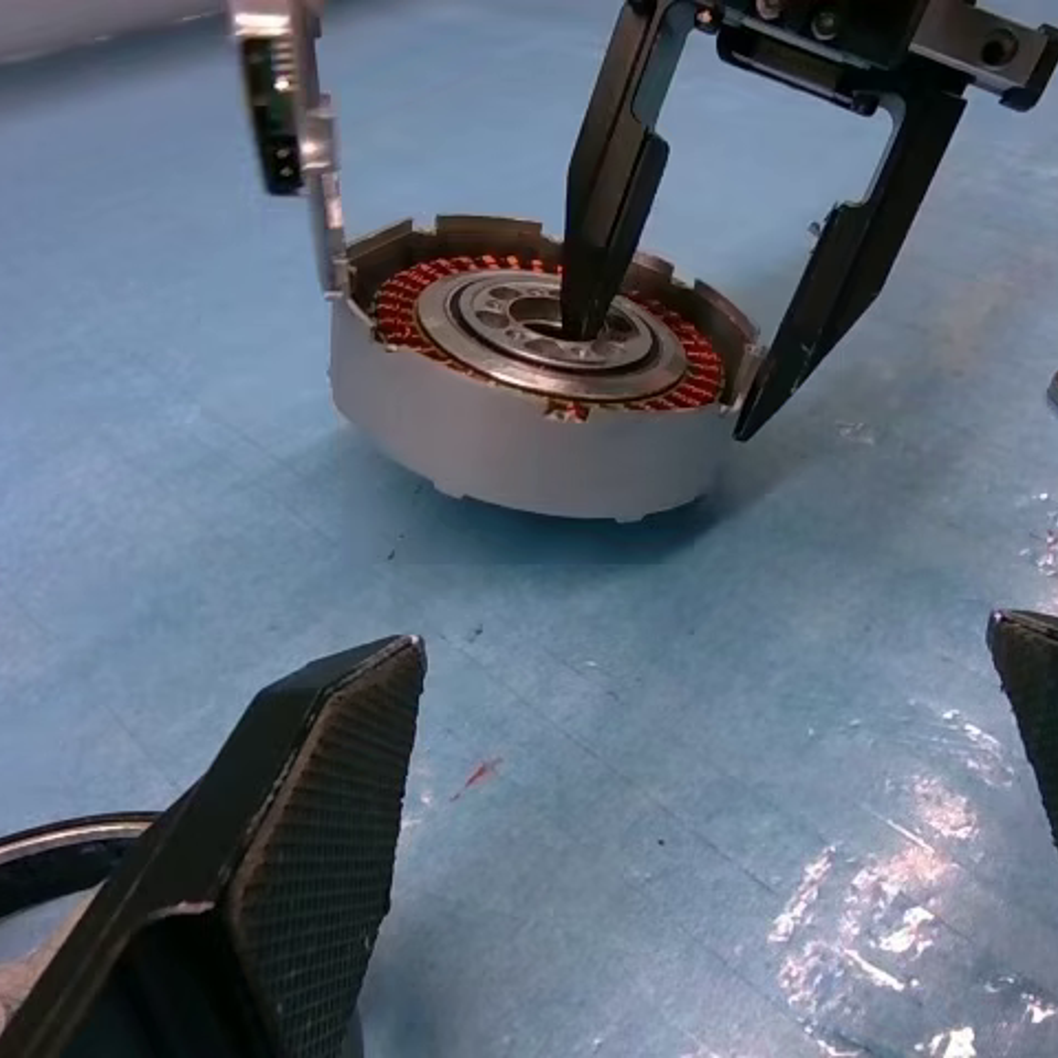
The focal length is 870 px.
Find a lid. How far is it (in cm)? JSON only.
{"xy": [274, 31], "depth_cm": 12.9}
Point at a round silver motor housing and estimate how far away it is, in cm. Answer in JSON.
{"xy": [494, 441], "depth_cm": 17.8}
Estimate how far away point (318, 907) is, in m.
0.07
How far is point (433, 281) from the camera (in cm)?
20.9
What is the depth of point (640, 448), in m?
0.18
